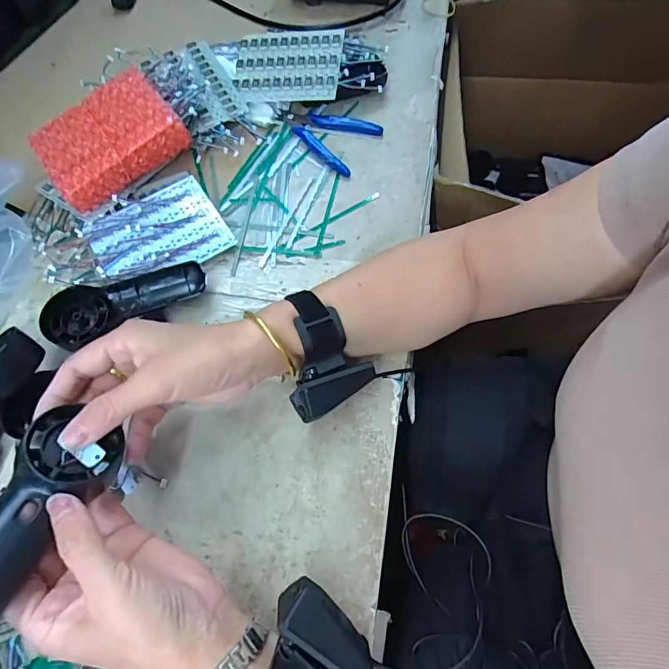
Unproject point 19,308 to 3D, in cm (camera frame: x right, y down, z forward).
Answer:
(-32.2, -2.7, 44.6)

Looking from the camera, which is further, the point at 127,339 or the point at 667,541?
the point at 127,339

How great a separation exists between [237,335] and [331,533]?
0.175 meters

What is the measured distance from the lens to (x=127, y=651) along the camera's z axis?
0.235 metres

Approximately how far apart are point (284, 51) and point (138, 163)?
0.750 ft

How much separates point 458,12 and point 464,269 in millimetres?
473

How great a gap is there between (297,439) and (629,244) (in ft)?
0.920

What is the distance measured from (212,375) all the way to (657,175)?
295mm

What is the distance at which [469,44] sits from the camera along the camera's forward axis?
2.302ft

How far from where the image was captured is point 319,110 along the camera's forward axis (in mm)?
530

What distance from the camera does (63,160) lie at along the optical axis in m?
0.447

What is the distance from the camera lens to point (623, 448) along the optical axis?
23.6cm

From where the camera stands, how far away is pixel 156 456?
372 millimetres

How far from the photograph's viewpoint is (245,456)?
37.3 cm

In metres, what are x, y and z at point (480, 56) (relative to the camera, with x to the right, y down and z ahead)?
(0.247, -0.471, 0.737)

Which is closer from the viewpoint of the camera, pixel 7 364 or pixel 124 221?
pixel 7 364

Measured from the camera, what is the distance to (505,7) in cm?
63.4

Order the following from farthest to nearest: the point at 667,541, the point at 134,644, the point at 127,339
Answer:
1. the point at 127,339
2. the point at 134,644
3. the point at 667,541

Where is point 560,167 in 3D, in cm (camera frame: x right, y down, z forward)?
(47.9, -35.3, 92.3)

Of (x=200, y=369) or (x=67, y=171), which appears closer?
(x=200, y=369)

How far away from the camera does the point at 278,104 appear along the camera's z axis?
0.518 meters

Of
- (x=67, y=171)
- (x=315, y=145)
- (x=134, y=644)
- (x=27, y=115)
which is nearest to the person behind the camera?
(x=134, y=644)
